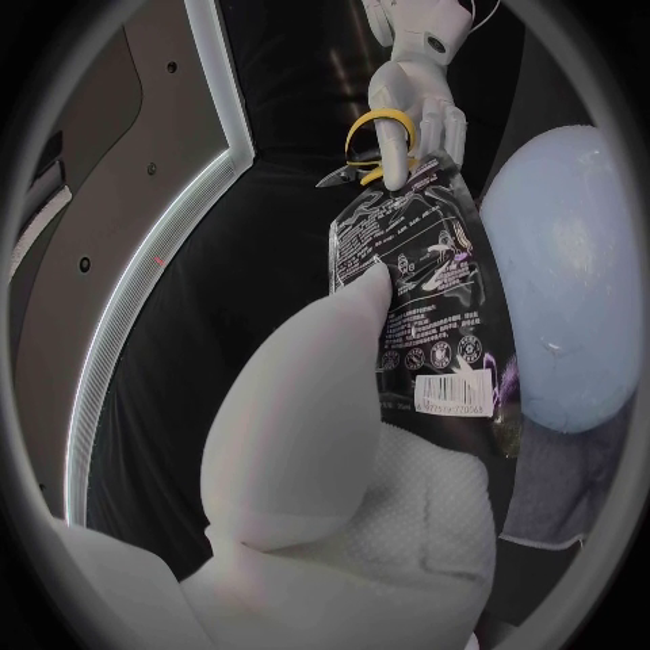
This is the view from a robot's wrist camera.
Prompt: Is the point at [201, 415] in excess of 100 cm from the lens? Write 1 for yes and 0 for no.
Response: 0

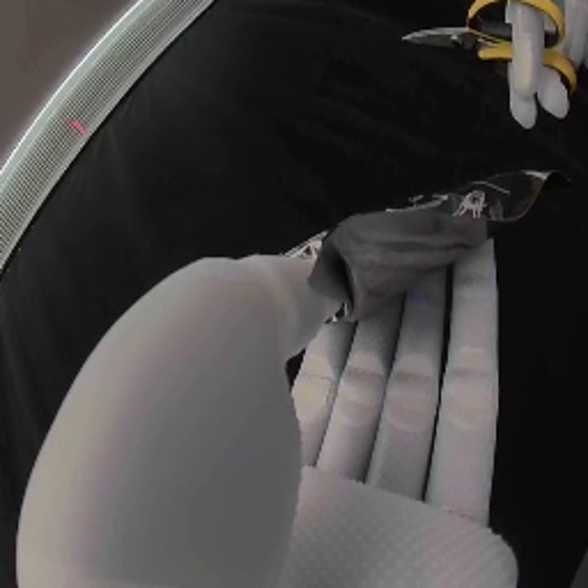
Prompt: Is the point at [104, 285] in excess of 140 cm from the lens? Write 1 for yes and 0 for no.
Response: 0

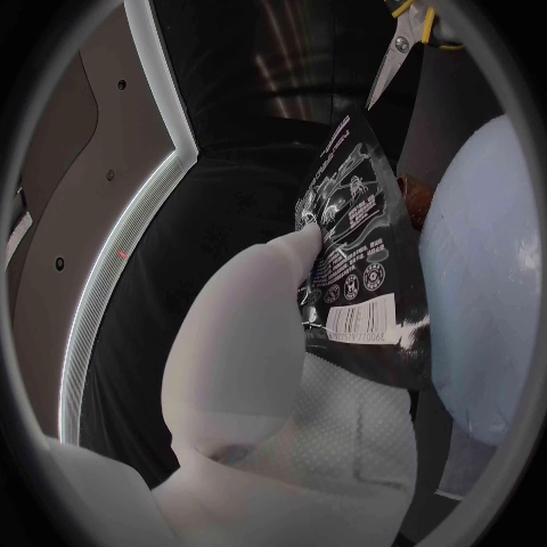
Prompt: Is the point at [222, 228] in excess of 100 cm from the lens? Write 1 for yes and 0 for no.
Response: 0

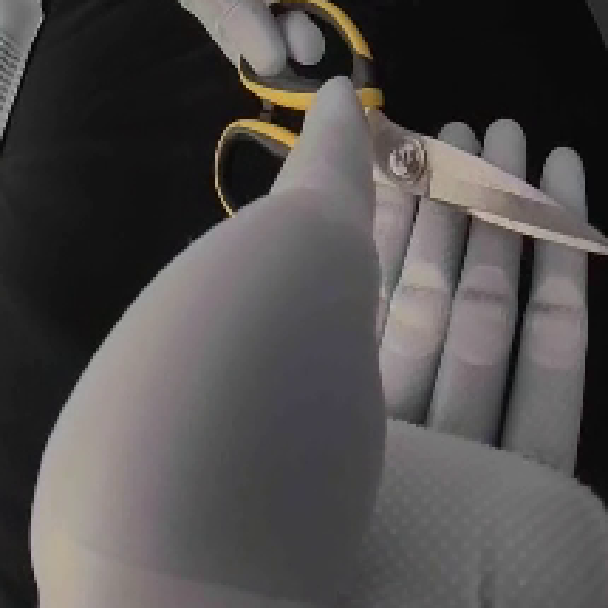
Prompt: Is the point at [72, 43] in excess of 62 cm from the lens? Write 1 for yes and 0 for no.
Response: 1

